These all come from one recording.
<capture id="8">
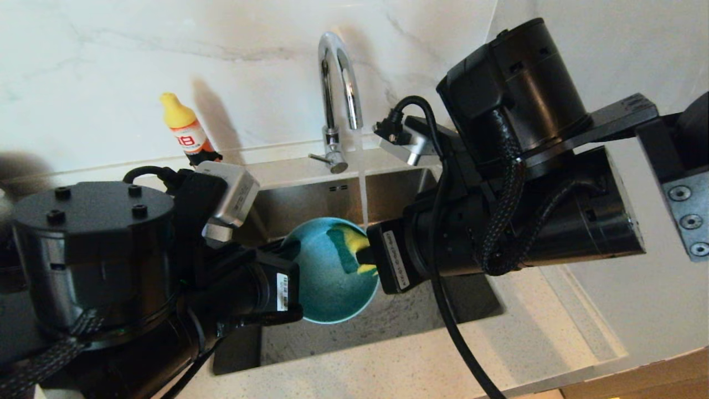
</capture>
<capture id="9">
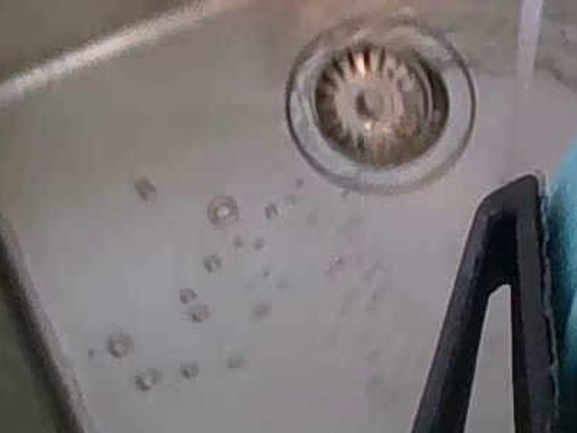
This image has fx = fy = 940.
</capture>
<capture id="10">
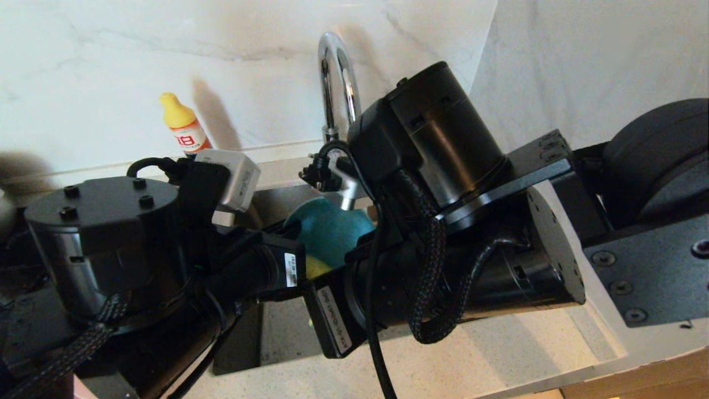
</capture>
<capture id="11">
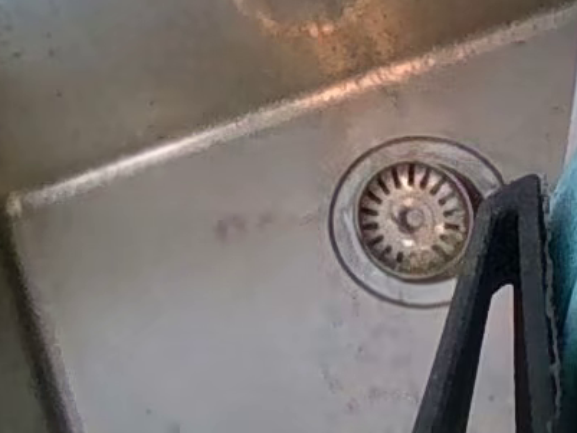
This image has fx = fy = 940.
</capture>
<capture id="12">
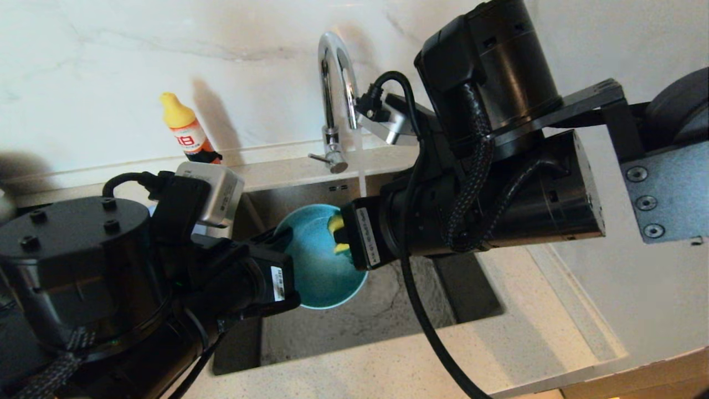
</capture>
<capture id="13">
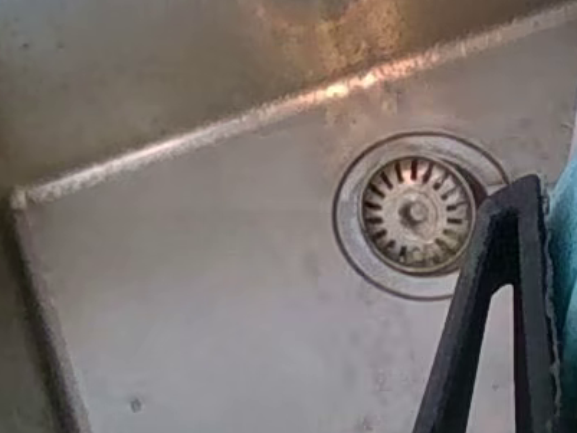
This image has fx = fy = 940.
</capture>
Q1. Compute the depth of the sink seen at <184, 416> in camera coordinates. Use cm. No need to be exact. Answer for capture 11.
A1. approx. 56 centimeters

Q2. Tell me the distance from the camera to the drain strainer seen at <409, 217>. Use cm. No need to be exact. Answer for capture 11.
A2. approx. 61 centimeters

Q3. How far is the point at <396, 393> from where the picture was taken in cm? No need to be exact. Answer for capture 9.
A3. approx. 54 centimeters

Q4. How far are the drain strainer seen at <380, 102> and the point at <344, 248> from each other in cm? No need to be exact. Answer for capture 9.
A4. approx. 10 centimeters

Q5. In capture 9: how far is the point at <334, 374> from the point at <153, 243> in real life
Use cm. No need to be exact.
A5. approx. 13 centimeters

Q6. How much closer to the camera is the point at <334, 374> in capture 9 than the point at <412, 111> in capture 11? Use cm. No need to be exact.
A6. 9 centimeters

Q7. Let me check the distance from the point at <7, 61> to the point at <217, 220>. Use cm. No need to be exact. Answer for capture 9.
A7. approx. 16 centimeters

